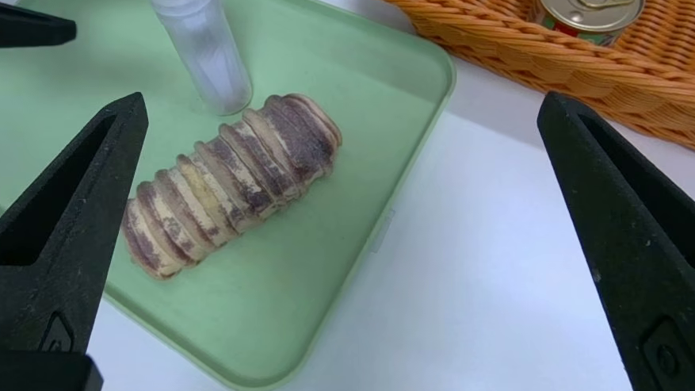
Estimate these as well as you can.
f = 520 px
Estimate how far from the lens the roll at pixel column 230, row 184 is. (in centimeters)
The z-distance from the camera to the roll at pixel column 230, row 184 is 31.3cm.
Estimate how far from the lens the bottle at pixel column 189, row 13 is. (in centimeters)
The z-distance from the camera to the bottle at pixel column 189, row 13 is 28.9cm.
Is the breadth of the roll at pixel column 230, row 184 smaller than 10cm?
yes
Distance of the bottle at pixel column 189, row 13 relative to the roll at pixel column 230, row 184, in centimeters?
The distance separating the roll at pixel column 230, row 184 and the bottle at pixel column 189, row 13 is roughly 10.3cm.
